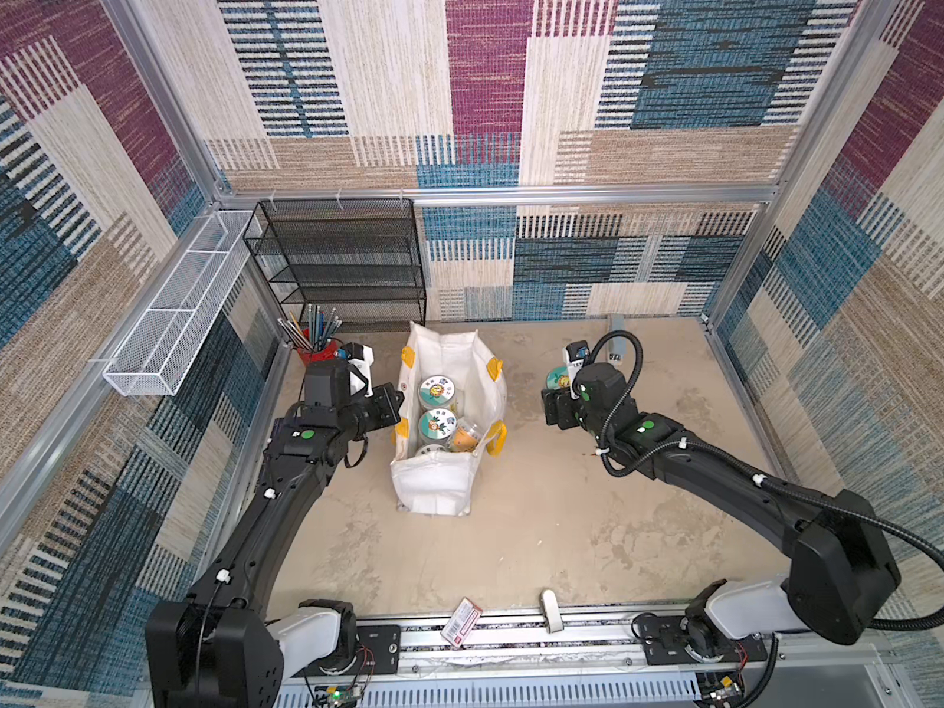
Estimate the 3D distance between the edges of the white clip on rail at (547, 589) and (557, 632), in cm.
6.8
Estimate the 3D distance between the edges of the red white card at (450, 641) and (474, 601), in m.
0.07
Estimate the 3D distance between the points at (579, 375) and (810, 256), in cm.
60.9
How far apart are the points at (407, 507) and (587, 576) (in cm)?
36.5
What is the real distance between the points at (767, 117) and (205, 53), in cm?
102.2
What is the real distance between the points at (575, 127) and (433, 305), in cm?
55.7
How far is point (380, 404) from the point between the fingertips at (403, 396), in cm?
10.3
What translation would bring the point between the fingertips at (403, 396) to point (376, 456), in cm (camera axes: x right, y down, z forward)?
-2.7, 9.2, -9.0
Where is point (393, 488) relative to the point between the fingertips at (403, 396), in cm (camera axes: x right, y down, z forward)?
-1.5, 16.5, -1.3
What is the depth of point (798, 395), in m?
0.95
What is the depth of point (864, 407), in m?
0.78
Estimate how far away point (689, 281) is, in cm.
117.8
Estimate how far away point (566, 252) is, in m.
1.10
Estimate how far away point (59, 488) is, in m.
0.60
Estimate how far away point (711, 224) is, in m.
1.05
